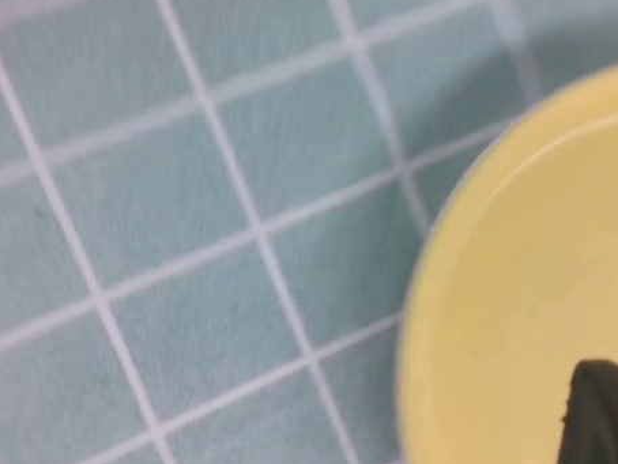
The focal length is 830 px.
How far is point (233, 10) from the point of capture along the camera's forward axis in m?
0.250

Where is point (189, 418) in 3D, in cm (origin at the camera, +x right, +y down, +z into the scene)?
(-3.5, 5.5, 24.5)

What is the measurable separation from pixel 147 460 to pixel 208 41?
125mm

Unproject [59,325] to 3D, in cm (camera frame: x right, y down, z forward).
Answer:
(-7.2, 2.7, 24.2)

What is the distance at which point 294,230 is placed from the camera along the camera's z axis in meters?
0.249

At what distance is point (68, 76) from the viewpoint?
244mm

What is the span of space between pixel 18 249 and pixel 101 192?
28mm

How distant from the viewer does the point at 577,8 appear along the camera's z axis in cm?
26.2

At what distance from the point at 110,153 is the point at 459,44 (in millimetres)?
112

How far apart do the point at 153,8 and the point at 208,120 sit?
37mm

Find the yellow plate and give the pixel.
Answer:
(571, 293)

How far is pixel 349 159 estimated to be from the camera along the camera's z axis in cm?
25.1

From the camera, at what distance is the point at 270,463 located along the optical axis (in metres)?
0.248

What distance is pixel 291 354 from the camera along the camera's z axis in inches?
9.80

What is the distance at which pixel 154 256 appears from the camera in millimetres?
245
